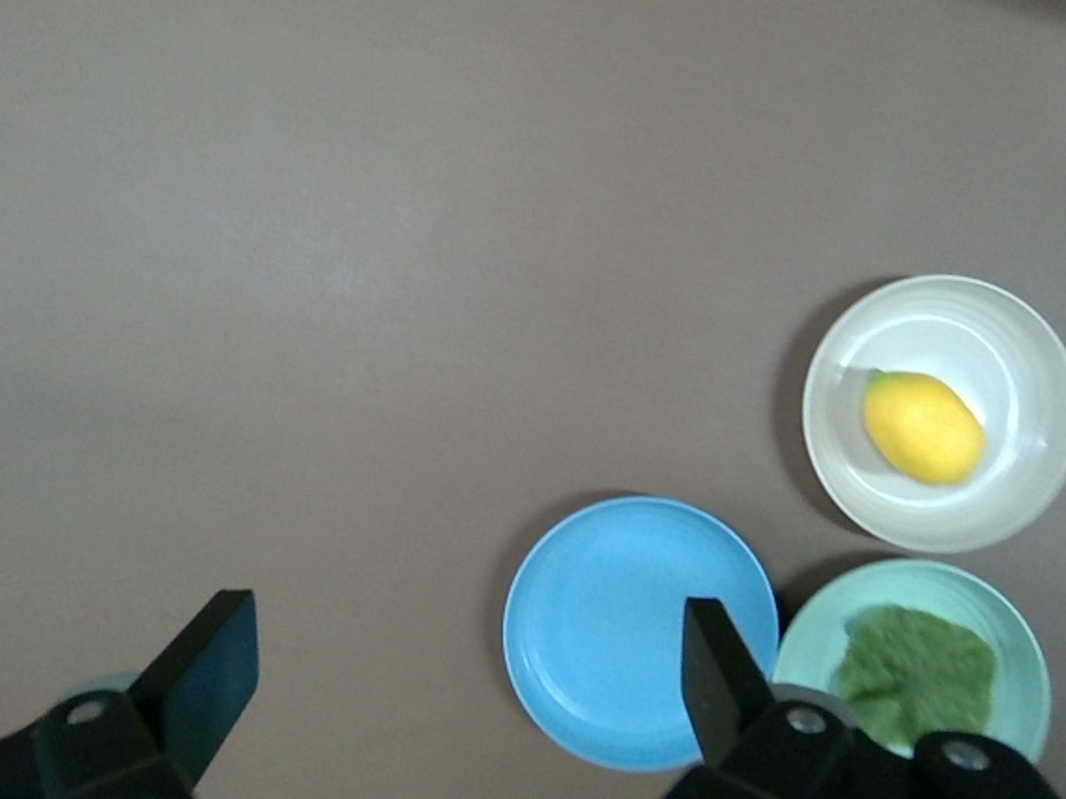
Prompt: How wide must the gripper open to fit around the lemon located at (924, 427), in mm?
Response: 63 millimetres

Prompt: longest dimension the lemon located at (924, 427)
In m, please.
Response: 0.094 metres

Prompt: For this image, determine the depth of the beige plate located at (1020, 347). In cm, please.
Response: 52.5 centimetres

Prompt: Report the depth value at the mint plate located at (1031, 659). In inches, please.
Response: 20.5 inches

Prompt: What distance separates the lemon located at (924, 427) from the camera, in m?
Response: 0.495 metres

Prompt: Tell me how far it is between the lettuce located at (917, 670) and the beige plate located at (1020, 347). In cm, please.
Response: 24.9 centimetres

